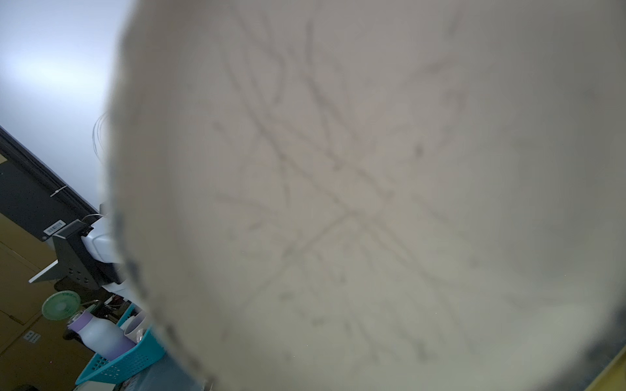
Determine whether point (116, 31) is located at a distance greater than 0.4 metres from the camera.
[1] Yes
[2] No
1
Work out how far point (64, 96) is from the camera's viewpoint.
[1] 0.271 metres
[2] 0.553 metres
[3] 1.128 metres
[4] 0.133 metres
2
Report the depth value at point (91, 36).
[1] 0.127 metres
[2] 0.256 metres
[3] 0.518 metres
3
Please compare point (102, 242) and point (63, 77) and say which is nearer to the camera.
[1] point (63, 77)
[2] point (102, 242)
2
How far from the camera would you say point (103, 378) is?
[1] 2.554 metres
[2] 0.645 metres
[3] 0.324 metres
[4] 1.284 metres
2
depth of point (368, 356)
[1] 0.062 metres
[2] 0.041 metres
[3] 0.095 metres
1
